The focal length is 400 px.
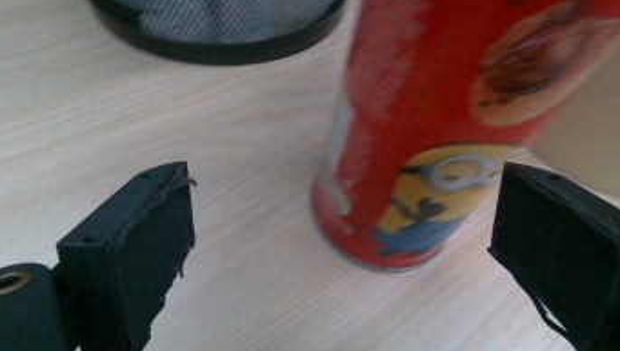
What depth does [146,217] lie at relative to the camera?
7.2cm

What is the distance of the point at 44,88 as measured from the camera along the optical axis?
218 millimetres

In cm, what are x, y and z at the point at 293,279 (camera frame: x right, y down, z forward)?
(-0.7, 4.4, 17.1)

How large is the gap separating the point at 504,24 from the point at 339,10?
21.5cm

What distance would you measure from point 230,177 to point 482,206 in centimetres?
13.0

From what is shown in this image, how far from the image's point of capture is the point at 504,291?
0.584 feet

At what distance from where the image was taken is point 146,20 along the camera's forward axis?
0.227 metres

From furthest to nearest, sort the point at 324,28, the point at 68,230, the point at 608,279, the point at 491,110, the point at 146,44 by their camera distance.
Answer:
the point at 324,28 > the point at 146,44 > the point at 68,230 > the point at 491,110 > the point at 608,279

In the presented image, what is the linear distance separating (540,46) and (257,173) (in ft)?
0.471

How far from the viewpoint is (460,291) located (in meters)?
0.176

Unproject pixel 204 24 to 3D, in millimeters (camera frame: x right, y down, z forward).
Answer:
(-61, -88, 226)

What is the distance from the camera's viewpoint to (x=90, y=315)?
2.54 inches

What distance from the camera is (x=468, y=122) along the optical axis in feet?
0.332

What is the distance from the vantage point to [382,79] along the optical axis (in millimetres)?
107

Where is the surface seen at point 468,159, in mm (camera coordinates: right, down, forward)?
(45, -5, 113)

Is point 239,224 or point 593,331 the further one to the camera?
point 239,224

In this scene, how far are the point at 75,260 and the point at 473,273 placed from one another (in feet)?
0.547

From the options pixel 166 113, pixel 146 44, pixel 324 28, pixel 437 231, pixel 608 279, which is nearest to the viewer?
pixel 608 279

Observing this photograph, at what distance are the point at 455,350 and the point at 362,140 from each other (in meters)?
0.098

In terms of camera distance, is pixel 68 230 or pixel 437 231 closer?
pixel 437 231

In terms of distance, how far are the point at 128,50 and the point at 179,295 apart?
16.4 cm

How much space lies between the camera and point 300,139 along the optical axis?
21.8 cm

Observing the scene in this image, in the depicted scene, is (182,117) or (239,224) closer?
(239,224)
